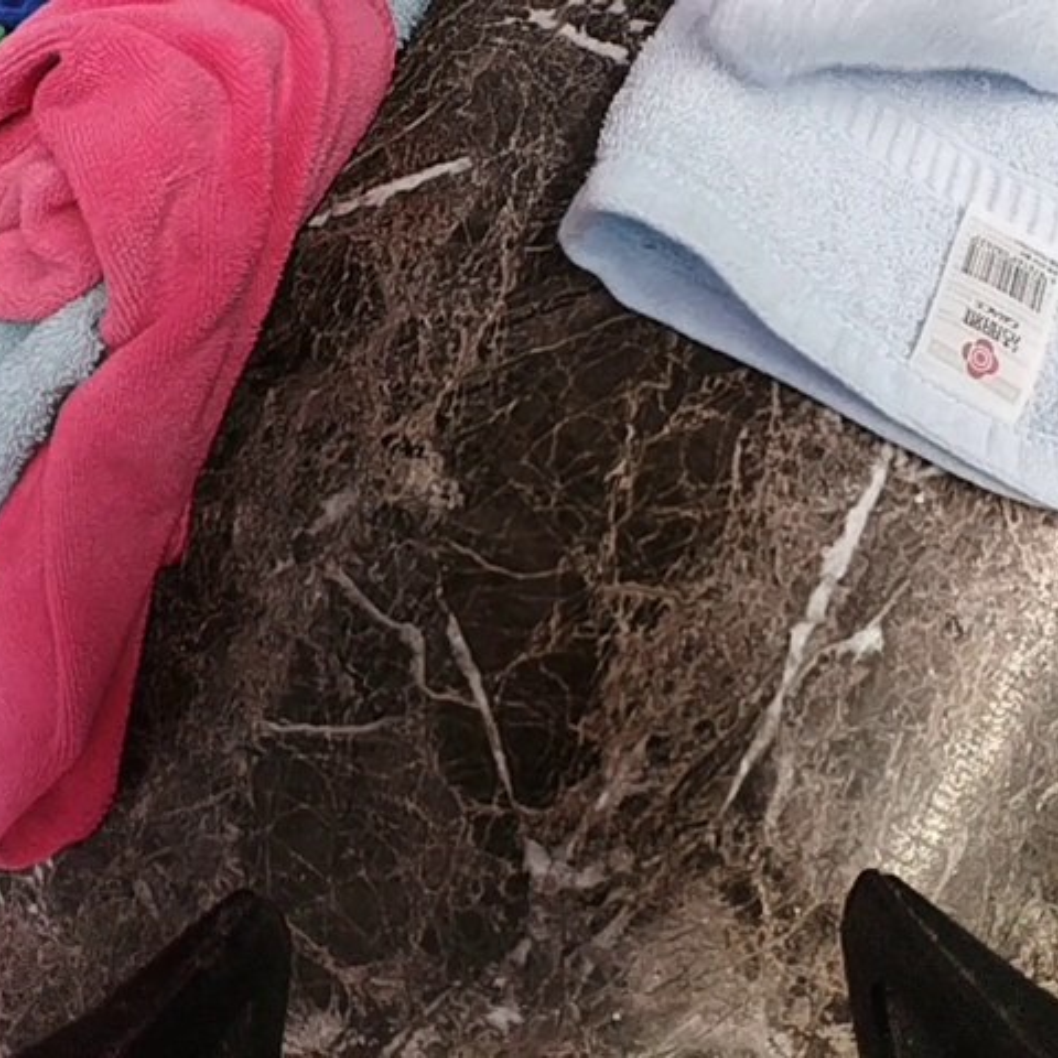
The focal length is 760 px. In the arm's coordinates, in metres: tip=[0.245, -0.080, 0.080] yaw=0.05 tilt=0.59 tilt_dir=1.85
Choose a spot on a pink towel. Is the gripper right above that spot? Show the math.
Pink towel: pixel (150, 287)
Spot straight below the gripper: (613, 820)
Gap right in the picture ≈ -0.085 m
Gap up in the picture ≈ 0.109 m
Picture right, in the arm's axes = (cos(yaw), sin(yaw)) = (cos(0.05), sin(0.05)) = (0.999, 0.050)
Picture up, in the arm's axes = (-sin(yaw), cos(yaw)) = (-0.050, 0.999)
Move = gap right × picture right + gap up × picture up = -0.085 × (0.999, 0.050) + 0.109 × (-0.050, 0.999) = (-0.090, 0.105) m
New position = tip + move = (0.245, -0.080) + (-0.090, 0.105) = (0.155, 0.025) m
Distance to move = √((-0.090)² + 0.105²) = 0.138 m
Lined up (within 0.02 m)? 0.138 ≥ 0.02, so no
